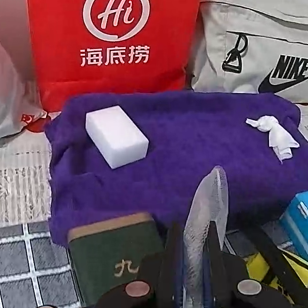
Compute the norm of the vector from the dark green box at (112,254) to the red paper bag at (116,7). 0.287m
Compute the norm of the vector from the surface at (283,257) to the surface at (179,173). 0.163m
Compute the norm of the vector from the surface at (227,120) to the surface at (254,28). 0.159m
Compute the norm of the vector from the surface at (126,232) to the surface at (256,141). 0.269m
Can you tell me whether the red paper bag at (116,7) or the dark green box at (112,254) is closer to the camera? The dark green box
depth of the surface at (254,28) 0.427m
